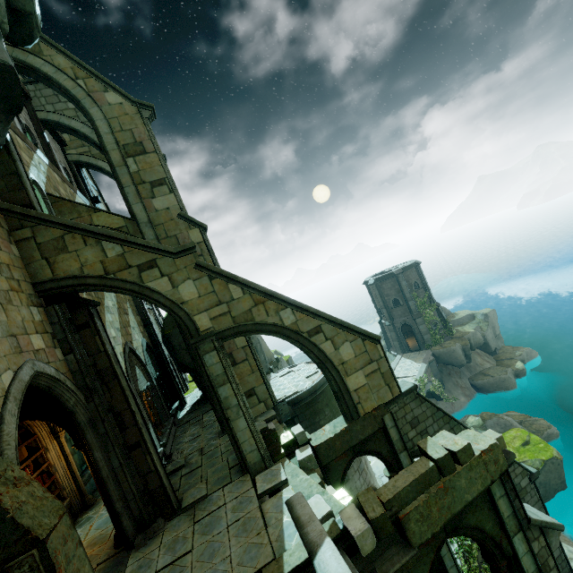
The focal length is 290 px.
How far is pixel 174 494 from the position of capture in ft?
29.6

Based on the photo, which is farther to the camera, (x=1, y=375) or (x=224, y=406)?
(x=224, y=406)

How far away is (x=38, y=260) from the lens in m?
8.19

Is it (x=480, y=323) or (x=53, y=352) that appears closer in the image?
(x=53, y=352)

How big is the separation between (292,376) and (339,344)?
786 cm

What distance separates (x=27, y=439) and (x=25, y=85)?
18.5 meters

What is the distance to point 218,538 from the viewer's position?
7.00 metres

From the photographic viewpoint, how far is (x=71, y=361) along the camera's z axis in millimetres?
8164

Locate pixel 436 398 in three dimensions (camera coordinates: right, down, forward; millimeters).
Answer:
(15630, 11710, 29859)

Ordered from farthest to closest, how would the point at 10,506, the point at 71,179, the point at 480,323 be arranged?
the point at 480,323
the point at 71,179
the point at 10,506

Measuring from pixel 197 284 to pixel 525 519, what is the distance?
10.7 m

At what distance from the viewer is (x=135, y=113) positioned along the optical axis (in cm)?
1350

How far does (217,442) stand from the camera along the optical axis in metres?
12.3

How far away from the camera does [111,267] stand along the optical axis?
8.69 meters

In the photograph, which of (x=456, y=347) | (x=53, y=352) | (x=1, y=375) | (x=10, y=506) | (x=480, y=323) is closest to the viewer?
(x=10, y=506)

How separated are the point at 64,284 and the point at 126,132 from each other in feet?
28.7

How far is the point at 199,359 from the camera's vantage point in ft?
29.9

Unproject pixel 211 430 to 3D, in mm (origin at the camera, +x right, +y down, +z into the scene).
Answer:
(-3663, 7041, 14039)

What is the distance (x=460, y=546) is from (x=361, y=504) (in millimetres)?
10184

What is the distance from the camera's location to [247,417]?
916 centimetres

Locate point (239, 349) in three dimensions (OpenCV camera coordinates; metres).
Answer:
(-2.22, 2.98, 13.55)

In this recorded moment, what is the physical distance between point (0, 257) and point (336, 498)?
34.6 feet

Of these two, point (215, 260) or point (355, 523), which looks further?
point (215, 260)
